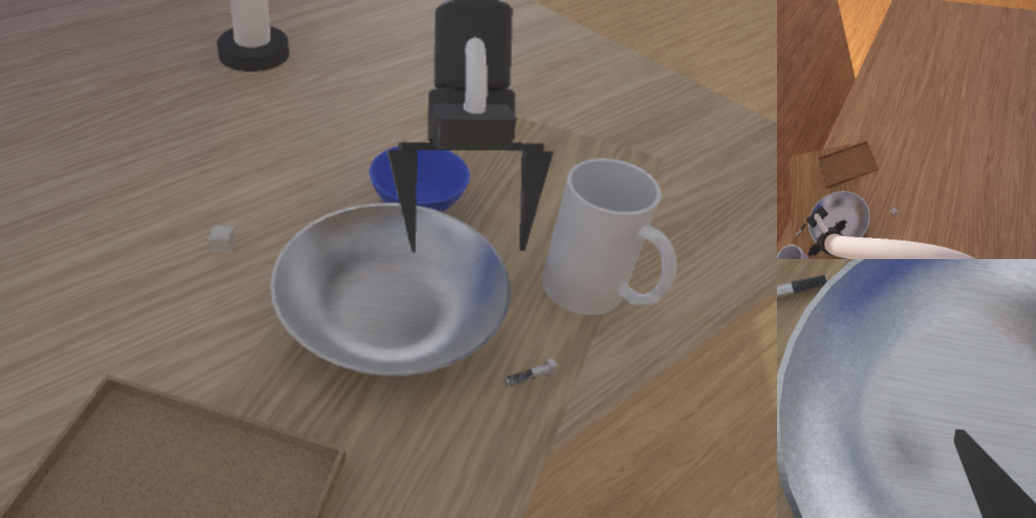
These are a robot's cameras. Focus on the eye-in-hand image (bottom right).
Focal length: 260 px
the bolt @ (787,288) distance to camera ... 14.9 centimeters
the bowl @ (941,374) distance from viewpoint ... 15.9 centimeters
depth of the spot at pixel (1000,442) ... 15.8 centimeters
distance between the bolt @ (787,288) and the bowl @ (941,374) ... 10.5 centimeters
